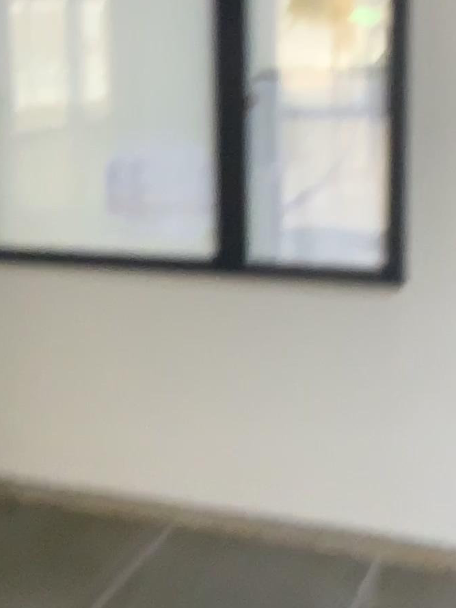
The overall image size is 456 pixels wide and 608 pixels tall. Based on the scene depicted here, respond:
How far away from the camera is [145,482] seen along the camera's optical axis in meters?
3.89

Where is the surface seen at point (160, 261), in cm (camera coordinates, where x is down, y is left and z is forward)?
(-14, 22, 366)

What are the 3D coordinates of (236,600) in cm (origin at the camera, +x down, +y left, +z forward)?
(84, -2, 325)

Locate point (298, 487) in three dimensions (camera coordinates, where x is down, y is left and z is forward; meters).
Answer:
(0.59, -0.23, 3.69)

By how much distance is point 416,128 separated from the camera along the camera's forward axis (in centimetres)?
330

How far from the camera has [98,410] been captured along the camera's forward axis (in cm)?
389

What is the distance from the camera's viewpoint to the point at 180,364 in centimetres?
375

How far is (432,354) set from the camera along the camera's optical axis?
3438 mm

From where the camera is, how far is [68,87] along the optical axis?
3648 millimetres

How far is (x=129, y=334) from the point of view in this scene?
149 inches

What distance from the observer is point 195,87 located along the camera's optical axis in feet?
11.5

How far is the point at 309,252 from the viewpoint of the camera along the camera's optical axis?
349cm
